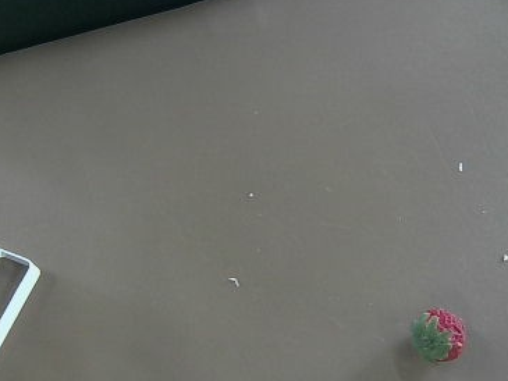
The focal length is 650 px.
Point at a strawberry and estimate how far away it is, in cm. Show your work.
Position in the image: (440, 333)
Edges: (412, 335), (464, 335)
Apparent size = 464 - 412 = 52 px
Physical size: about 2.9 cm
Distance from the camera = focal length * physical size / apparent size = 650 * 2.9 / 52 = 36.2 cm
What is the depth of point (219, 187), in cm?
44.9
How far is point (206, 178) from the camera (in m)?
0.452
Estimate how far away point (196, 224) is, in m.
0.438
